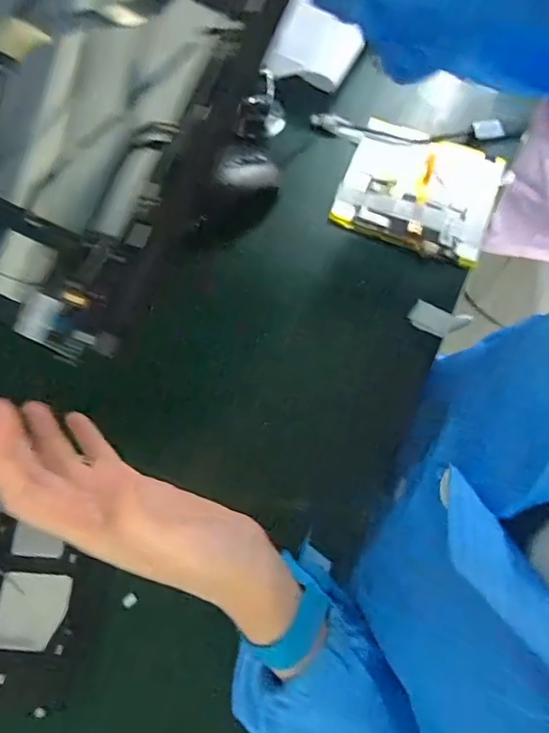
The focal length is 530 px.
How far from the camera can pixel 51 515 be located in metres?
0.229

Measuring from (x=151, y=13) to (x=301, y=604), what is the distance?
311 millimetres

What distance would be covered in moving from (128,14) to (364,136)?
0.918ft

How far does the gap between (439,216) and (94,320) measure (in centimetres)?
32.3

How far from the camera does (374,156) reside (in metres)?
0.486

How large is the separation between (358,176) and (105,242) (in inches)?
11.49

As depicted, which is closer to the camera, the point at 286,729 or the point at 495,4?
the point at 286,729

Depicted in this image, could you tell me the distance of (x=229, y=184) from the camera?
0.443 m

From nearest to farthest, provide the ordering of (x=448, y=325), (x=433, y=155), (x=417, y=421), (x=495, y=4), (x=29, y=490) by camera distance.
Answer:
(x=29, y=490)
(x=495, y=4)
(x=417, y=421)
(x=448, y=325)
(x=433, y=155)

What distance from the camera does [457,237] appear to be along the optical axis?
45.4cm

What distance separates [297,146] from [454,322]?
0.218 meters

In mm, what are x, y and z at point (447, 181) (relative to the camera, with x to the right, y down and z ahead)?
(156, -166, 479)

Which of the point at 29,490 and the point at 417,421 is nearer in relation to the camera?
the point at 29,490

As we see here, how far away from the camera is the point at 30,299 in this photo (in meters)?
0.266

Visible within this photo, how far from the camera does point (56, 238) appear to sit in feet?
0.873

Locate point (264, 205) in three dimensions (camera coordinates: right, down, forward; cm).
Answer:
(-0.8, -13.9, 45.9)

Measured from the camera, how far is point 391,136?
1.627 feet

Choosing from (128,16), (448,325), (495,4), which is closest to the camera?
(128,16)

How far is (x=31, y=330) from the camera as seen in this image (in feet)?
0.868

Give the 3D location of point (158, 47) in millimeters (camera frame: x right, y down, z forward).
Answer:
(-61, -168, 281)

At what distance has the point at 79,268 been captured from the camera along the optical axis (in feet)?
0.869

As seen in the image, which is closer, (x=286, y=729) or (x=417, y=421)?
(x=286, y=729)

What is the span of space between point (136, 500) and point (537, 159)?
745mm
